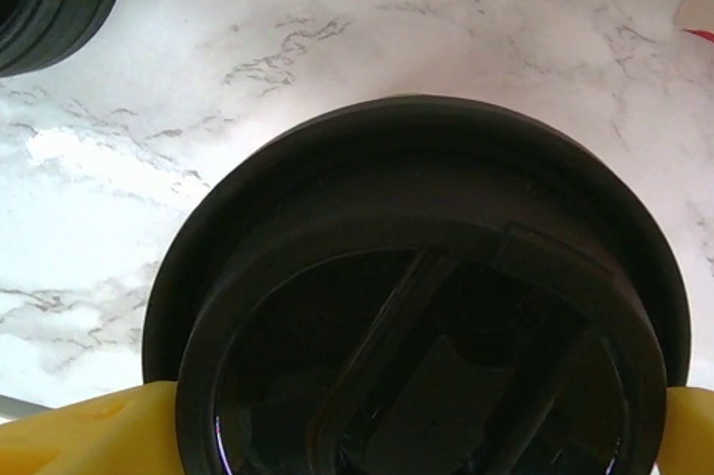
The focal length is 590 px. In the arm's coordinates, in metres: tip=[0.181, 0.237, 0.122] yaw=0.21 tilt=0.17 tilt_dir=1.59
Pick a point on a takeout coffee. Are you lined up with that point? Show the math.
Takeout coffee: at (422, 399)
Going straight down, the gripper lands at: (425, 414)
Error right in the image ≈ 0.000 m
Error up in the image ≈ 0.009 m
Image right, in the arm's axes = (cos(yaw), sin(yaw)) = (cos(0.21), sin(0.21)) = (0.978, 0.208)
Image up, in the arm's axes = (-sin(yaw), cos(yaw)) = (-0.208, 0.978)
Move = error right × image right + error up × image up = 0.000 × (0.978, 0.208) + 0.009 × (-0.208, 0.978) = (-0.002, 0.009) m
Target = tip + move = (0.181, 0.237) + (-0.002, 0.009) = (0.179, 0.246) m
Length of the move = √((-0.002)² + 0.009²) = 0.009 m
Lined up (within 0.02 m)? 0.009 < 0.02, so yes
